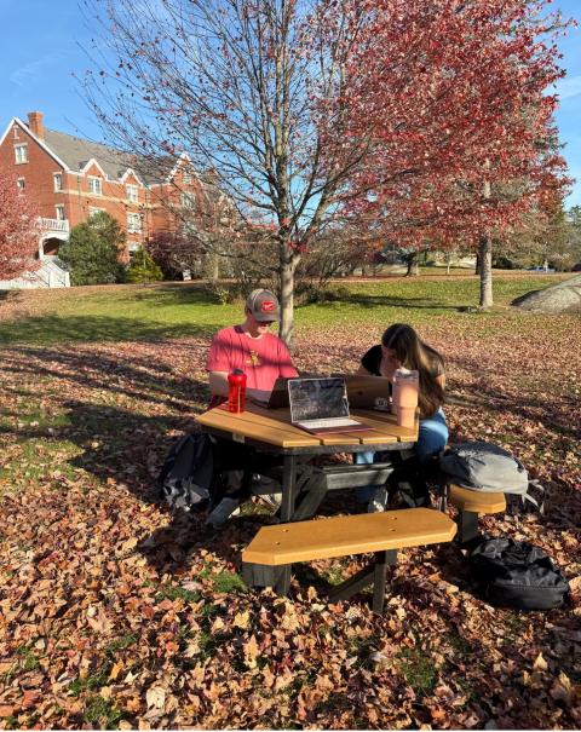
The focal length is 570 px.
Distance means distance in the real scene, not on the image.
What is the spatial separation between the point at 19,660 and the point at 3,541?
1462 millimetres

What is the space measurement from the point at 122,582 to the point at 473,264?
52149mm

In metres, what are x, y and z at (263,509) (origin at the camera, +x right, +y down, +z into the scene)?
(-0.22, 1.17, 4.68)

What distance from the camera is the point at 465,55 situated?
6.79 m

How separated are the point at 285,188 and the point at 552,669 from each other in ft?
20.6

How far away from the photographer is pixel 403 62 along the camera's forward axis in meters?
6.38

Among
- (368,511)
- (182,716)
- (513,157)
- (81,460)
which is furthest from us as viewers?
(513,157)

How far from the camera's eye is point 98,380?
10.0 m

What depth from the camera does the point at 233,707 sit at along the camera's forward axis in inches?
104

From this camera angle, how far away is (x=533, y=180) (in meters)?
17.0

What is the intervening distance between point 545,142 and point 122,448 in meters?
19.5

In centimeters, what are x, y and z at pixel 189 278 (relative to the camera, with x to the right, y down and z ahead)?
(-629, -542, 3575)

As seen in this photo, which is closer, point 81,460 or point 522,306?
point 81,460

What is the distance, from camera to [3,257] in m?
26.3

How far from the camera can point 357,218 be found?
795cm

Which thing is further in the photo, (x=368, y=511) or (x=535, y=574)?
(x=368, y=511)

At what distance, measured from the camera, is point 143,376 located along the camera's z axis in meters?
10.4

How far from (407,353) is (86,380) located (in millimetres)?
7369

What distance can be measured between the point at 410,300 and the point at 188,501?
808 inches

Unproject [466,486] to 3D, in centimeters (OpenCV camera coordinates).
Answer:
(115, 79, 374)

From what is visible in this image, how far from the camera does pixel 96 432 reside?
6.90m

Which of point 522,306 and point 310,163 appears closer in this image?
point 310,163

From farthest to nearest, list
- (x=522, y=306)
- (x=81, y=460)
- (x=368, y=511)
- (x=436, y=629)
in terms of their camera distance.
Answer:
(x=522, y=306) > (x=81, y=460) > (x=368, y=511) > (x=436, y=629)
